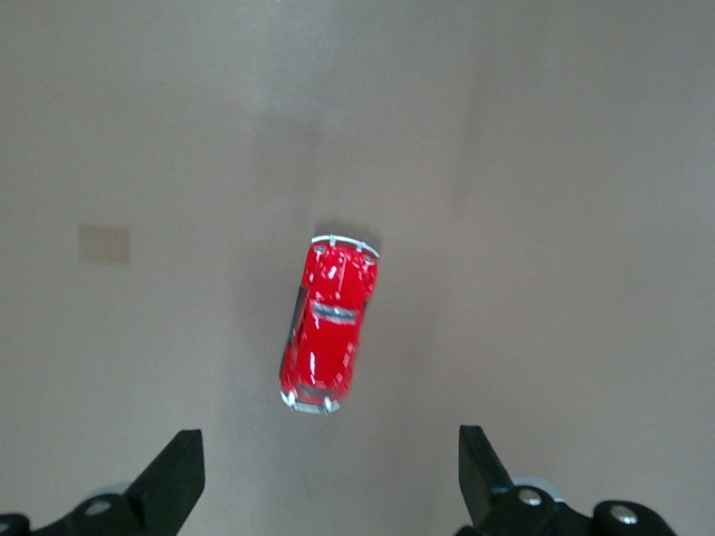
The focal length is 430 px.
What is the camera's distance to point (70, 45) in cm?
23.8

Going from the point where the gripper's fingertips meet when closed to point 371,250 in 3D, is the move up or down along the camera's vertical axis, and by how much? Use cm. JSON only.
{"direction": "up", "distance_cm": 7.7}

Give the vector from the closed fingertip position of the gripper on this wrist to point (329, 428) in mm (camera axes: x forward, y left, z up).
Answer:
(140, 12, -47)

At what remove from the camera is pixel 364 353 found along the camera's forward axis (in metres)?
0.297

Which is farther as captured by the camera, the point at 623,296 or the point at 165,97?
the point at 623,296

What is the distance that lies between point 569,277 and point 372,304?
142 mm

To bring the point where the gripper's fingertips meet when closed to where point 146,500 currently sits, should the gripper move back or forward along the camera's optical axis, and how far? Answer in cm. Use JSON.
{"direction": "back", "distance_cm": 5.0}

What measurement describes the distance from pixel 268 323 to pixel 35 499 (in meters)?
0.196

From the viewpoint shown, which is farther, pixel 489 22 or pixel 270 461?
pixel 270 461

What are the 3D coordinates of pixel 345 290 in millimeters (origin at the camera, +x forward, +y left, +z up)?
(260, 9, -11)

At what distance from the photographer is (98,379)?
276 millimetres

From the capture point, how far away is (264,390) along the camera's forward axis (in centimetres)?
29.3

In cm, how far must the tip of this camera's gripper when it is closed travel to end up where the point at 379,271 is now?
13.9

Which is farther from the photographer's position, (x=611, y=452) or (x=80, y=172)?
(x=611, y=452)

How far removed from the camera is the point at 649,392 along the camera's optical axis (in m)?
0.333

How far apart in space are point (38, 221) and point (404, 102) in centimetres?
23.1

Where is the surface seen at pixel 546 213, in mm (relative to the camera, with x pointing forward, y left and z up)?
(294, -127, 40)

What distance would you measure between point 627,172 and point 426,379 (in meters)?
0.199

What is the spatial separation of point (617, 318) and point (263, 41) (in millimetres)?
305

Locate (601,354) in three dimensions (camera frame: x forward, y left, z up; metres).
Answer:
(0.321, -0.180, -0.061)

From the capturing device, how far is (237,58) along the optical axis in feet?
0.820

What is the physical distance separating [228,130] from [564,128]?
215 millimetres

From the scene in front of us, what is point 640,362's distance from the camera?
0.327 m

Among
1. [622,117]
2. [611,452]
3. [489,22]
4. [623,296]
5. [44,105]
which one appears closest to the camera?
[44,105]

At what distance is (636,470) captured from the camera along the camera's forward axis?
346 millimetres

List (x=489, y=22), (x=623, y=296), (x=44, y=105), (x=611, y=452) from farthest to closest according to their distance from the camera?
1. (x=611, y=452)
2. (x=623, y=296)
3. (x=489, y=22)
4. (x=44, y=105)

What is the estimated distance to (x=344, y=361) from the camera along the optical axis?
0.269 metres
